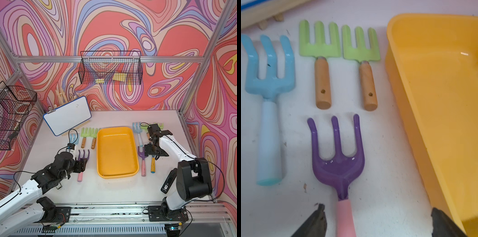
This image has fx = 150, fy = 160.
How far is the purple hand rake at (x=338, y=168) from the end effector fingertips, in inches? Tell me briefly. Approximately 5 inches.
